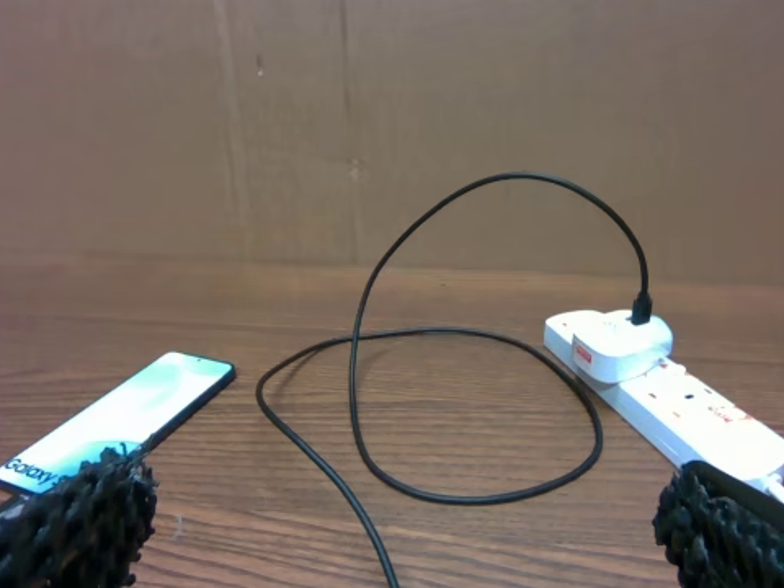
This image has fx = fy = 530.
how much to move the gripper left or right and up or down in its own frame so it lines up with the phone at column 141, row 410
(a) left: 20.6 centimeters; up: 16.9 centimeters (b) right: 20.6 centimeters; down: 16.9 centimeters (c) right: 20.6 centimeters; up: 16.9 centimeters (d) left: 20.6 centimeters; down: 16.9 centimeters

(d) left: 20.6 centimeters; down: 16.9 centimeters

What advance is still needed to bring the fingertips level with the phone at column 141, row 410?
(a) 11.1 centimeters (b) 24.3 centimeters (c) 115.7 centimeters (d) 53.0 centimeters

(b) 24.3 centimeters

